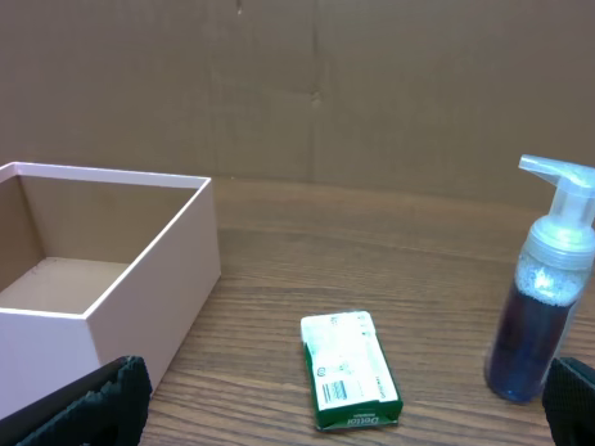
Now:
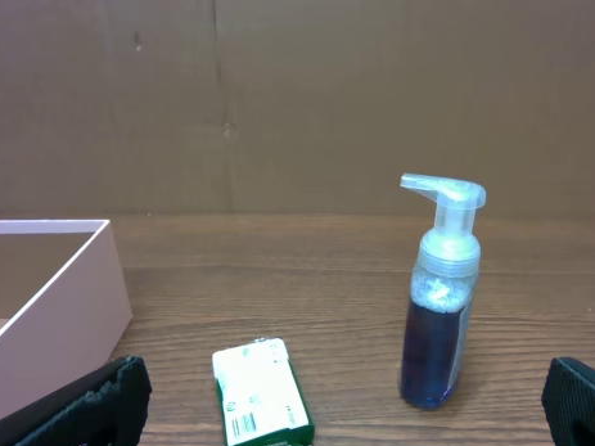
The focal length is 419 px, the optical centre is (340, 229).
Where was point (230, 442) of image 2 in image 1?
[321, 406]
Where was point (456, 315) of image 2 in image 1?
[566, 309]
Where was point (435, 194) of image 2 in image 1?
[556, 179]
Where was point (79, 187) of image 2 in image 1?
[172, 146]
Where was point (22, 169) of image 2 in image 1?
[124, 125]
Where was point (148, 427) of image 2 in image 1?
[238, 380]
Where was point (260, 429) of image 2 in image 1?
[350, 398]
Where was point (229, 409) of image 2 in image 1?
[319, 374]
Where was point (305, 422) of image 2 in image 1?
[394, 397]
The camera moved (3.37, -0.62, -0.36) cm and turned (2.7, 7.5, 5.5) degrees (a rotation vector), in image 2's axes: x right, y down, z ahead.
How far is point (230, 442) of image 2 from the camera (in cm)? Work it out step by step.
Same point in image 1: (321, 406)
Lens distortion: small
With the camera's turn undone = (321, 406) rotated by (-2.7, -7.5, -5.5) degrees = (283, 436)
Parallax in x = 283 - 230 = 53 px
Pixels from centre = 283 - 340 = -57 px
Depth = (focal length * move right - pixels from centre * move ahead) / parallax = (419 * 3.37 - (-57) * (-0.36)) / 53 = (1412.03 - 20.52) / 53 = 1391.51 / 53 = 26.3 cm
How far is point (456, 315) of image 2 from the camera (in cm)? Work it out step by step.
Same point in image 1: (566, 309)
Lens distortion: small
With the camera's turn undone = (566, 309) rotated by (-2.7, -7.5, -5.5) degrees = (508, 306)
Parallax in x = 508 - 456 = 52 px
Pixels from centre = 508 - 340 = 168 px
Depth = (focal length * move right - pixels from centre * move ahead) / parallax = (419 * 3.37 - 168 * (-0.36)) / 52 = (1412.03 - (-60.48)) / 52 = 1472.51 / 52 = 28.3 cm
